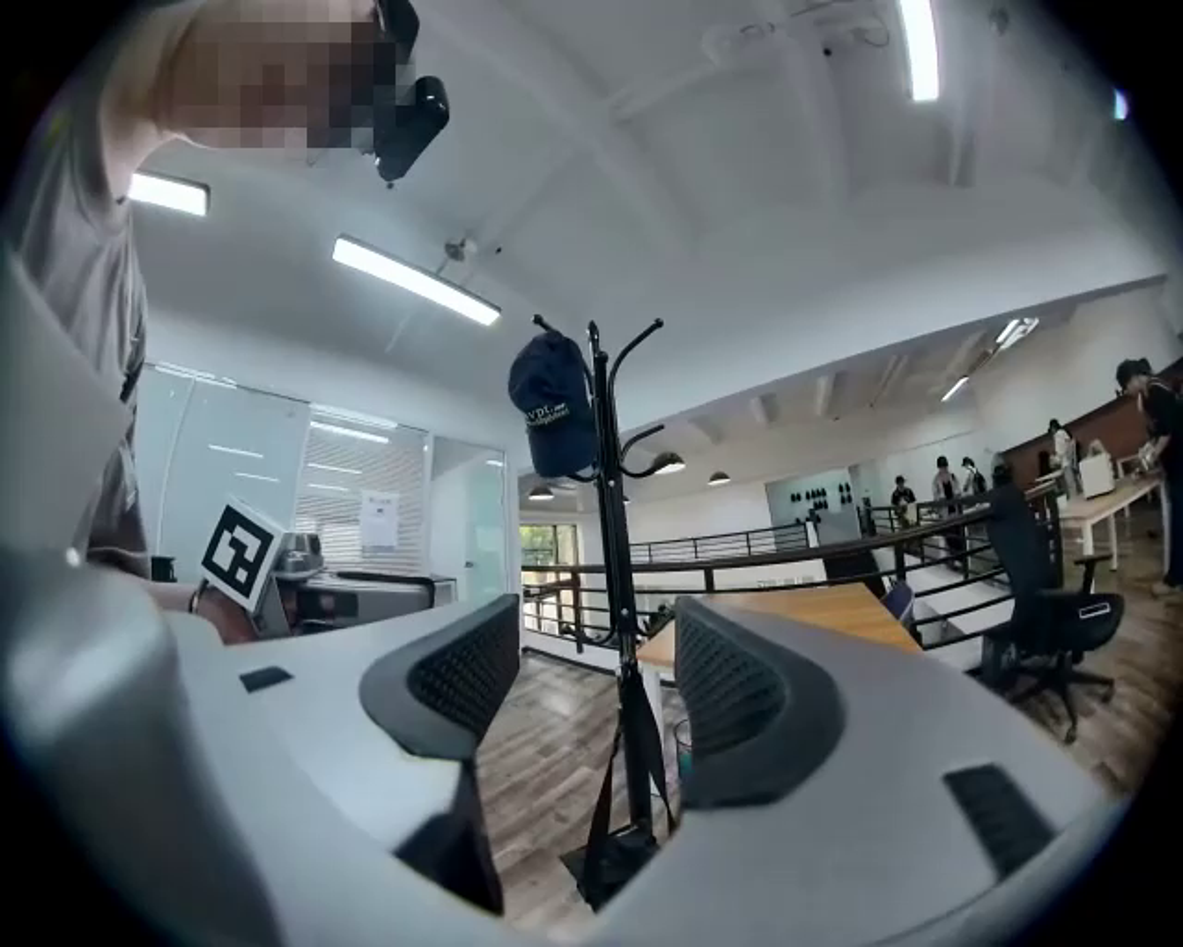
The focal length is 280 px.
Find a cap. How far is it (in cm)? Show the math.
Position in the image: (548, 389)
Opposite edges: (538, 335), (564, 473)
Apparent span = √((564 - 538)² + (473 - 335)²) = 140 px
True span ≈ 24.5 cm
Depth = focal length · true span / apparent span = 280 · 24.5 / 140 = 49.0 cm
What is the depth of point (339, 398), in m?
1.943
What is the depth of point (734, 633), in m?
0.062
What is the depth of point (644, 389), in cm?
239.9
